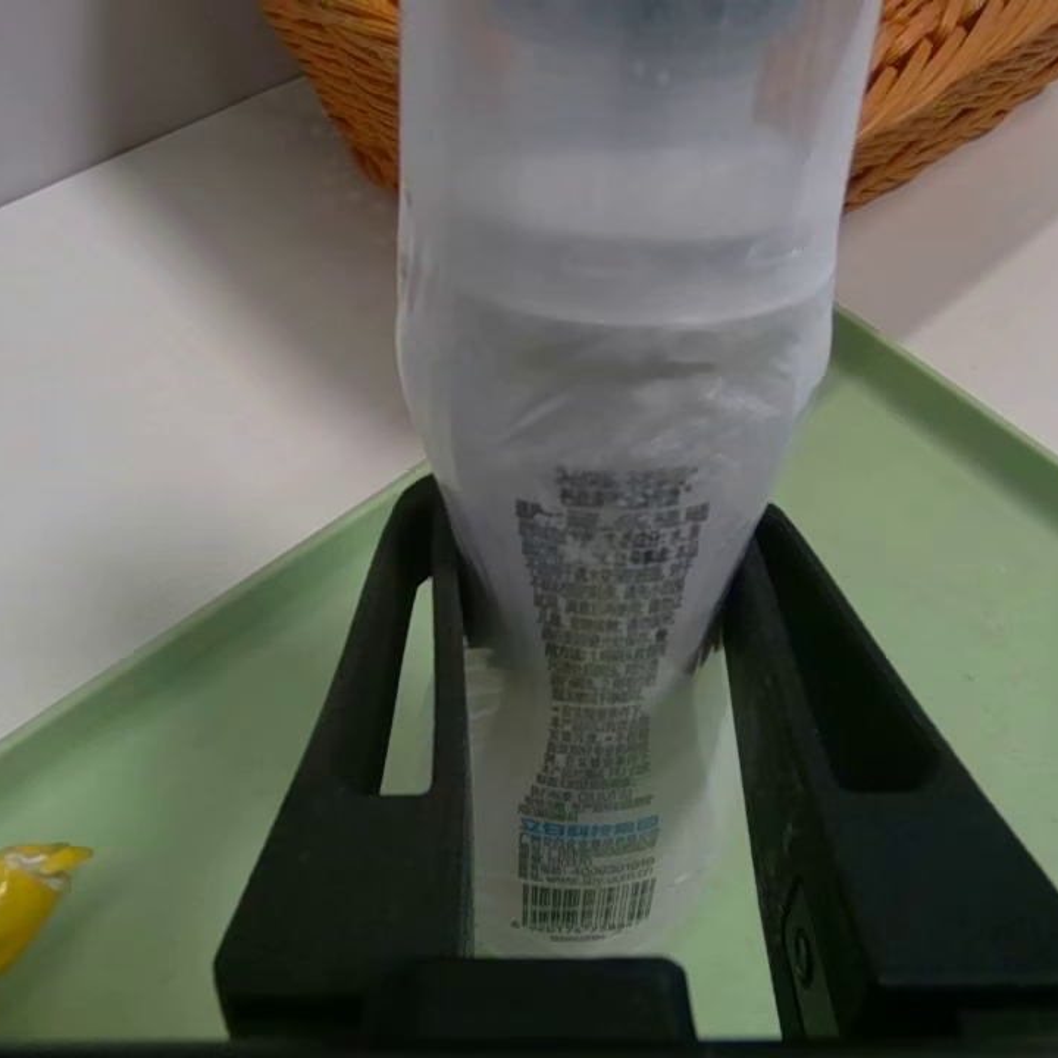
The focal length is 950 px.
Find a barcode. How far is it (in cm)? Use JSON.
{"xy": [604, 908], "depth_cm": 15.2}
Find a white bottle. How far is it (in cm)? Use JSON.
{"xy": [631, 127], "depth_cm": 9.7}
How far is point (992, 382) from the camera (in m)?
0.251
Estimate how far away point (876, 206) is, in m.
0.291
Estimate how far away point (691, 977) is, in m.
0.167
